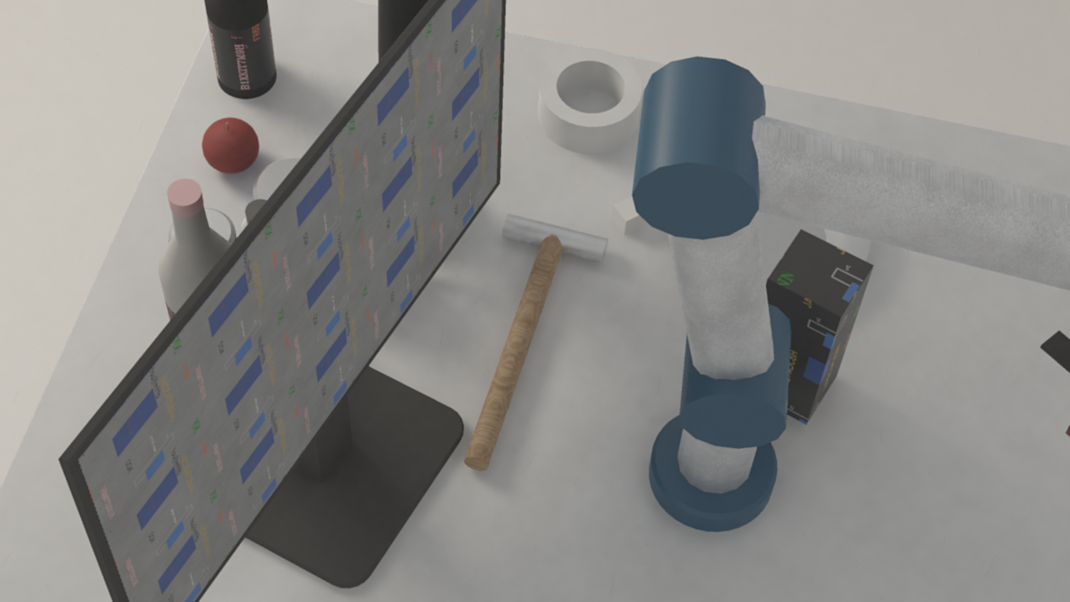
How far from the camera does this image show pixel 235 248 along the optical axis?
4.361ft

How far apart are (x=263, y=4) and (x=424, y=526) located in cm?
59.6

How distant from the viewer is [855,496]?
1796 mm

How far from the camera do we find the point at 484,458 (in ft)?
5.835

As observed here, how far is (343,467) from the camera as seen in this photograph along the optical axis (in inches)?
70.17

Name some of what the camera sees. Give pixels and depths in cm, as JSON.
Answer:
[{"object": "monitor", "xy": [305, 342], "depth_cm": 153.4}]

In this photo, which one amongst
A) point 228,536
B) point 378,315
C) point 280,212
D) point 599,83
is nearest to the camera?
point 280,212

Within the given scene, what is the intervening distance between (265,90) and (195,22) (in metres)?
1.038

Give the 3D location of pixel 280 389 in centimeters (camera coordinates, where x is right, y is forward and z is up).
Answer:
(-21.3, 152.8, -7.4)

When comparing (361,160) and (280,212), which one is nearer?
(280,212)

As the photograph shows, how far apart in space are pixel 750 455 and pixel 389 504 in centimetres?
35.1

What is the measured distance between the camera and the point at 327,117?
2037 mm

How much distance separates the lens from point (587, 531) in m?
1.765

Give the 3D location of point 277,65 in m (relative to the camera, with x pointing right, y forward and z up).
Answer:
(-0.293, 2.076, 0.268)

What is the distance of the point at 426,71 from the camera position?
1.512 meters

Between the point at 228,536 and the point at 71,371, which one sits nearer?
the point at 228,536

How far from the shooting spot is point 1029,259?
4.557 feet

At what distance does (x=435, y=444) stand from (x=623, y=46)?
1.377 m
